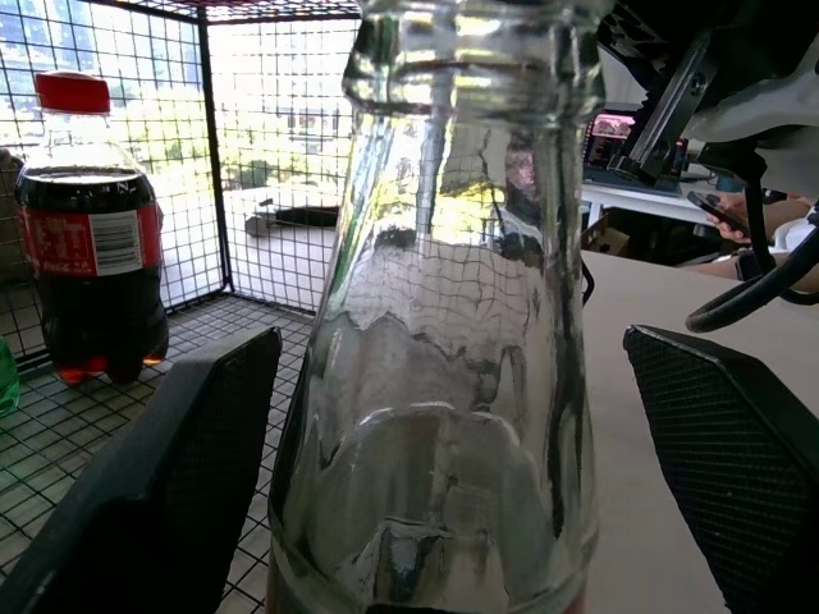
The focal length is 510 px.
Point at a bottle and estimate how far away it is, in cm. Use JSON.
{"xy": [90, 218], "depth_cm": 25.1}
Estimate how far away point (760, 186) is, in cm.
18.9
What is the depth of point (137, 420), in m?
0.06
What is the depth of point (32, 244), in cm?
25.1
